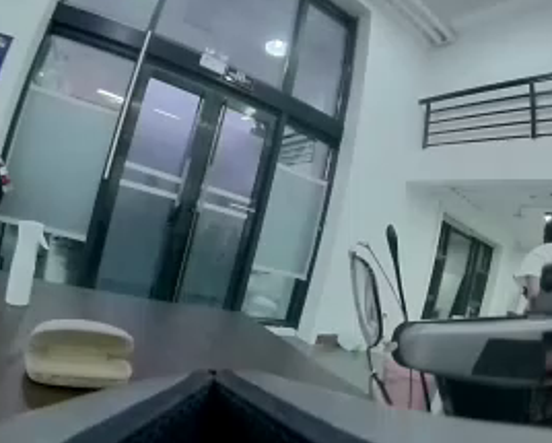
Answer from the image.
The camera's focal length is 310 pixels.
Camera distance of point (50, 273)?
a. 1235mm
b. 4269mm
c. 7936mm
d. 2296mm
d.
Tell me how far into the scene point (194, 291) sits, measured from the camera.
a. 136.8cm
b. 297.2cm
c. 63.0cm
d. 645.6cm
b.
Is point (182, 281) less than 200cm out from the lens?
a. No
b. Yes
a.
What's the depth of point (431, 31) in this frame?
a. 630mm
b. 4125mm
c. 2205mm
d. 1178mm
b.
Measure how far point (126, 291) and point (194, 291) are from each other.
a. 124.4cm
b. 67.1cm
b.
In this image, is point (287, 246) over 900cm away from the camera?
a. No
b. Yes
a.
